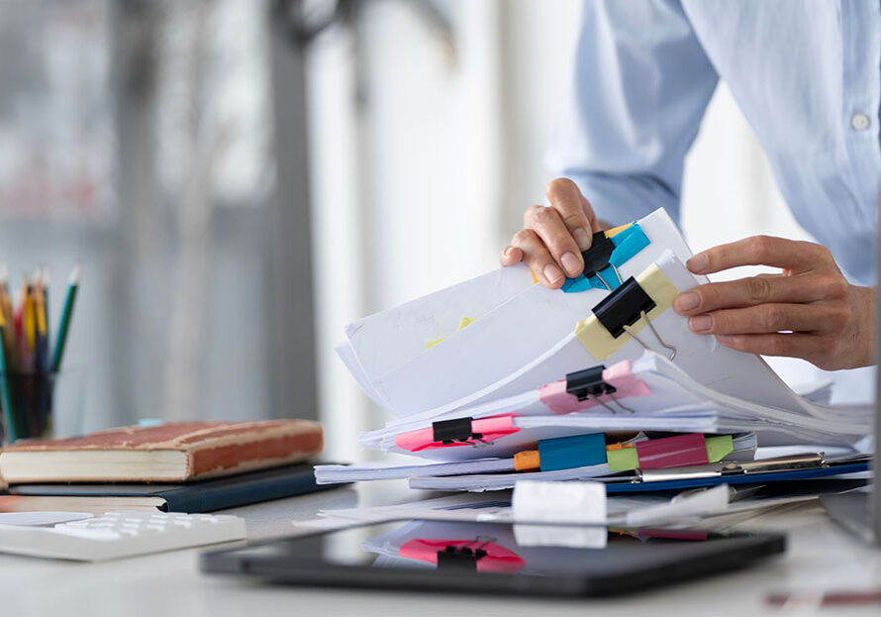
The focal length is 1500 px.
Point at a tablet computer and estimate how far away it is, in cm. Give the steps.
Pixel: (494, 560)
Edges: (201, 560), (783, 548)
Span in the image = √((783 − 201)² + (560 − 548)²) = 582 px
Actual span ≈ 25.4 cm
Depth = focal length × actual span / span in the image = 1500 × 25.4 / 582 = 65.5 cm
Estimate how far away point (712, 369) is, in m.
0.814
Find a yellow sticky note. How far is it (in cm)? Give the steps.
Pixel: (605, 338)
Edges: (586, 349), (669, 280)
Span in the image = √((669 − 586)² + (349 − 280)²) = 108 px
Actual span ≈ 5.7 cm
Depth = focal length × actual span / span in the image = 1500 × 5.7 / 108 = 79.2 cm
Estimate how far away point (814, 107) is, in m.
1.226
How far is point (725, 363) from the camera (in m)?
0.813
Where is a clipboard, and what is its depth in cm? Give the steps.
Pixel: (736, 478)
Edges: (606, 488), (867, 466)
Span in the image = √((867 − 606)² + (488 − 466)²) = 262 px
Actual span ≈ 13.8 cm
Depth = focal length × actual span / span in the image = 1500 × 13.8 / 262 = 79.0 cm
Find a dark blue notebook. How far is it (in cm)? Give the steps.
Pixel: (187, 491)
Edges: (0, 500), (339, 485)
Span in the image = √((339 − 0)² + (500 − 485)²) = 339 px
Actual span ≈ 20.5 cm
Depth = focal length × actual span / span in the image = 1500 × 20.5 / 339 = 90.7 cm
